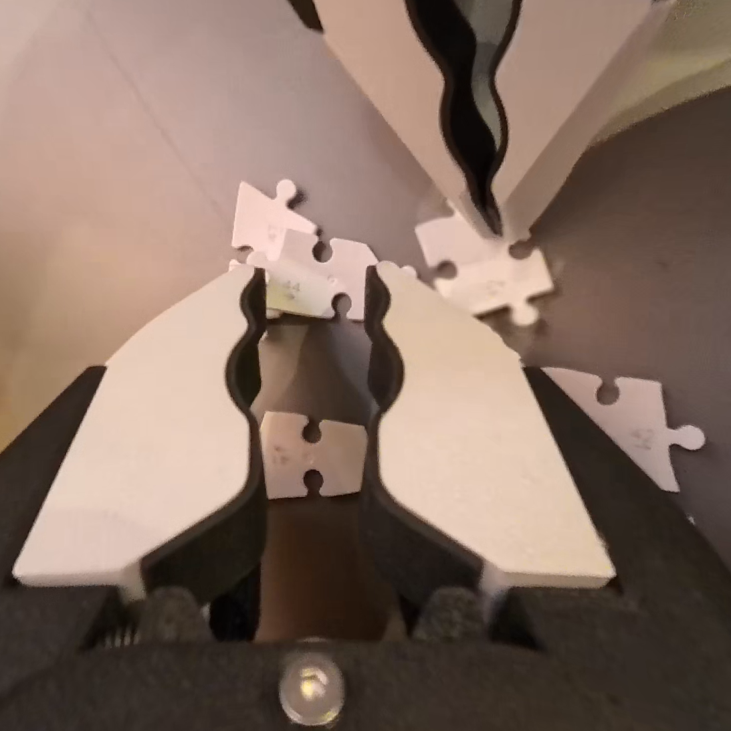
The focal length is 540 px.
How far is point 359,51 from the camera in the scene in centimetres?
10.0

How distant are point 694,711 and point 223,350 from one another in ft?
0.249

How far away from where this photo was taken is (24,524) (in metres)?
0.066

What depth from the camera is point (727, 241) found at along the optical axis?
141 mm

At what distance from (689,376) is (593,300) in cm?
2.9

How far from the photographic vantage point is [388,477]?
0.076 meters

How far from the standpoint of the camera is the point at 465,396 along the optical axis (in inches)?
3.52

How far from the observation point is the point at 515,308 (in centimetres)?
14.5

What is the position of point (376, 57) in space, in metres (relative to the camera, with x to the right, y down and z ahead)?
(0.002, -0.060, 0.099)

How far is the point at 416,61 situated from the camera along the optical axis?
0.321 feet

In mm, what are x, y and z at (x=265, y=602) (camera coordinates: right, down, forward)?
(-29, 64, 154)

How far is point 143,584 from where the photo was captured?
0.206 ft

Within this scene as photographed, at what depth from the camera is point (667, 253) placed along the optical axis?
142 millimetres

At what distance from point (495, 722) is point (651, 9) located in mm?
93

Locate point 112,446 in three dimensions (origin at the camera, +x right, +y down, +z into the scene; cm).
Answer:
(-3.7, 1.1, 7.6)
